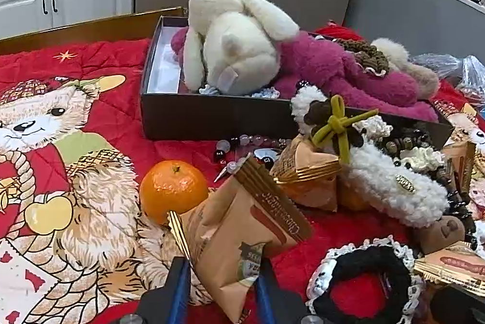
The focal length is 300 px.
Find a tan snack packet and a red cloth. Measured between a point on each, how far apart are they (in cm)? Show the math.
Tan snack packet: at (241, 235), depth ≈ 10.2 cm
Red cloth: at (111, 61), depth ≈ 31.6 cm
Gap in the image plane ≈ 21.6 cm
Depth gap = 31.6 - 10.2 = 21.4 cm
Total distance = √(gap in the image plane² + depth gap²) = √(21.6² + 21.4²) = 30.4 cm
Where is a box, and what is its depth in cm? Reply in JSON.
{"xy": [227, 116], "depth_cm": 21.3}
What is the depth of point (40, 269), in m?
0.14
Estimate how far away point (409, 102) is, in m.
0.26
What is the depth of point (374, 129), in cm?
19.1
